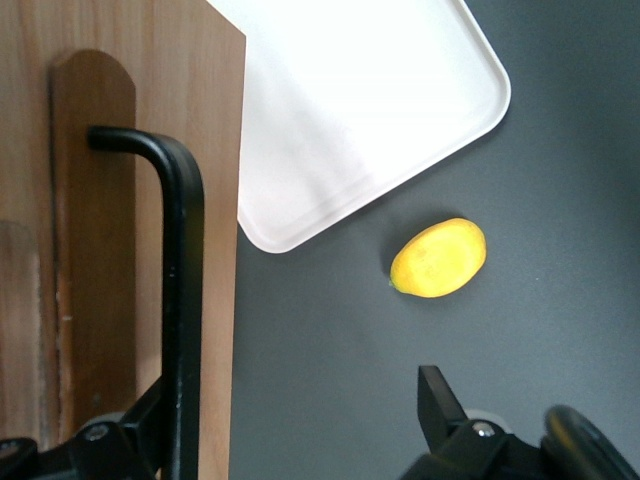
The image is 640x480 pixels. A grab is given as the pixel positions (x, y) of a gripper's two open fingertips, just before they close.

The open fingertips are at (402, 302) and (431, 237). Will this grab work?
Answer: No

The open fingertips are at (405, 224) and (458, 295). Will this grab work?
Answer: Yes

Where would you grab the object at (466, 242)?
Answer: [[411, 222], [460, 291]]

